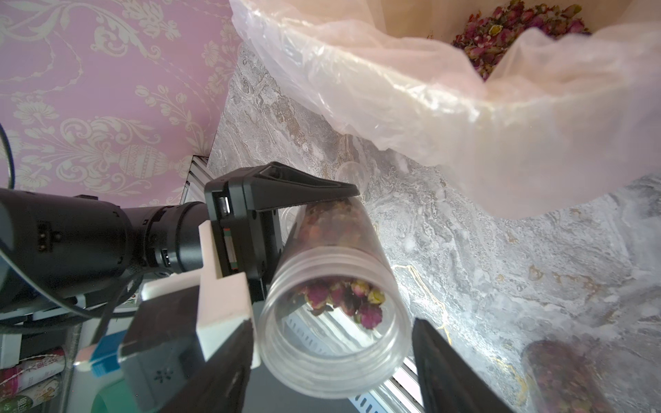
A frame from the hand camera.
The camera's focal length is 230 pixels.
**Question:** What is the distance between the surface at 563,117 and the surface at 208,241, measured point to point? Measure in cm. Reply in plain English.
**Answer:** Taking depth into account, the surface at 563,117 and the surface at 208,241 are 16.0 centimetres apart.

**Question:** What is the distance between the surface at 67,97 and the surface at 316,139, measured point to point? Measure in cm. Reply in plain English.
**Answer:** Taking depth into account, the surface at 67,97 and the surface at 316,139 are 45.7 centimetres apart.

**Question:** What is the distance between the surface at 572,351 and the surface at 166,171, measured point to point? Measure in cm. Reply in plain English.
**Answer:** Taking depth into account, the surface at 572,351 and the surface at 166,171 are 81.0 centimetres apart.

